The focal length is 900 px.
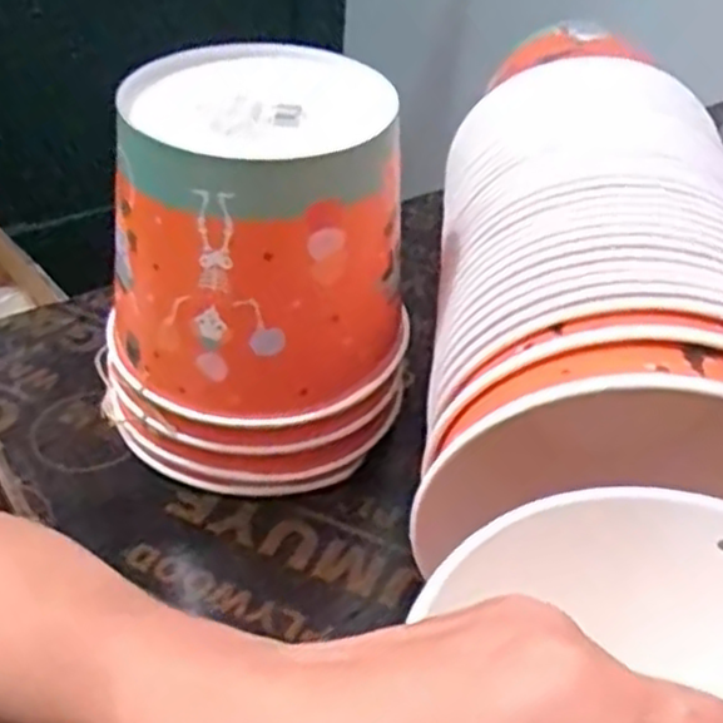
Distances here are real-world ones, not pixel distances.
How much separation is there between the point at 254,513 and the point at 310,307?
0.120 metres

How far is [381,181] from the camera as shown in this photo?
41.2 cm

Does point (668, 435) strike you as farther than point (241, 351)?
Yes

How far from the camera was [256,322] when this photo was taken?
41.0cm

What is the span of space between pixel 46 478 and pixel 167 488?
70mm

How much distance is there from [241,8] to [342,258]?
770mm

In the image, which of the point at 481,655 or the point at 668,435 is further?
the point at 668,435

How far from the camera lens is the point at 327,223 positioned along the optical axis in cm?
39.8

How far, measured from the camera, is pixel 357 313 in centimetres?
43.7

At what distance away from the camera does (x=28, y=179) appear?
1.224m

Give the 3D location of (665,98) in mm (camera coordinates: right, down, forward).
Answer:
(162, -141, 496)

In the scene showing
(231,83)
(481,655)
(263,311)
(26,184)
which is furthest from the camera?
(26,184)

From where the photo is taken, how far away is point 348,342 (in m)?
0.441

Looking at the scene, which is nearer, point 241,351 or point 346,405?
point 241,351

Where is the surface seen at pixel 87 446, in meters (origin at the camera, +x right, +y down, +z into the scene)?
(-0.157, 0.048, 0.504)

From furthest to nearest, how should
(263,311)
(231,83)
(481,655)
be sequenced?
(231,83) > (263,311) > (481,655)

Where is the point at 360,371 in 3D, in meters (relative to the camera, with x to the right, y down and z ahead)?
(-0.001, 0.005, 0.457)

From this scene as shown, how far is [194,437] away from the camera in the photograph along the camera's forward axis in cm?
45.6

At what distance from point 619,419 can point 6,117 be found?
2.968 ft

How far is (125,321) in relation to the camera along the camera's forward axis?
45.7 centimetres

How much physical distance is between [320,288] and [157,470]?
14.8 centimetres

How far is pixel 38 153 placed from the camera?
117.9 centimetres

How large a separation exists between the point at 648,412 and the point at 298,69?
259 millimetres
